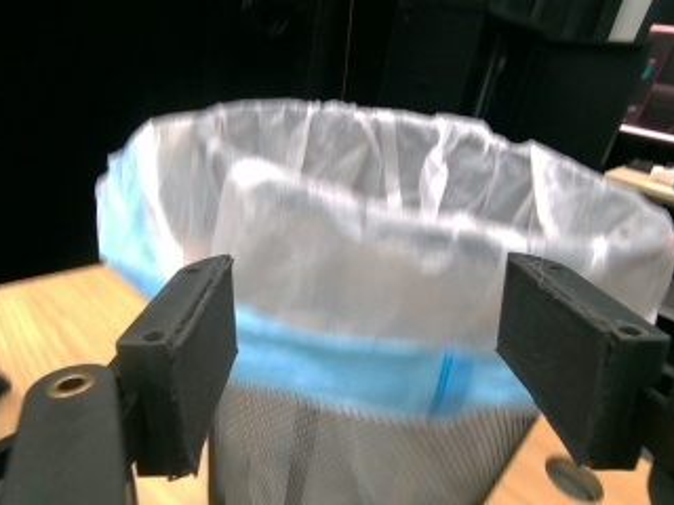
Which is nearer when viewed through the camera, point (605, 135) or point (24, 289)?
point (24, 289)

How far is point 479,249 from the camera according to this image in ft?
0.443

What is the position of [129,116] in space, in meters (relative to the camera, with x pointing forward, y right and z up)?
(1.235, -0.566, 0.371)

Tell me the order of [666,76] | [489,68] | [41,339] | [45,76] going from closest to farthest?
1. [41,339]
2. [45,76]
3. [666,76]
4. [489,68]

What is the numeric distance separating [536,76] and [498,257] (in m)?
2.030

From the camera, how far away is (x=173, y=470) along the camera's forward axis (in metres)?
0.071

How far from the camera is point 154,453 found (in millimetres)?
70

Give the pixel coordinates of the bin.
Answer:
(361, 451)

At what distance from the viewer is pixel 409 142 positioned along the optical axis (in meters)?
0.336

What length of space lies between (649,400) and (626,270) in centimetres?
10.5

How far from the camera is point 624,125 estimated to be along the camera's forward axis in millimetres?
1641

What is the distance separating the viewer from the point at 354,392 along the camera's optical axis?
0.150 metres

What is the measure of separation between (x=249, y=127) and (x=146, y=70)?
3.685 feet

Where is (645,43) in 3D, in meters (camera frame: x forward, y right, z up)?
(1.466, 0.987, 0.671)

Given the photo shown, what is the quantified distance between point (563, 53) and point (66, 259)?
1.881 m

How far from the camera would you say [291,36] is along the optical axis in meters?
1.494

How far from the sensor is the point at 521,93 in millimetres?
1932

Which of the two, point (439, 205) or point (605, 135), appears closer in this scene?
point (439, 205)
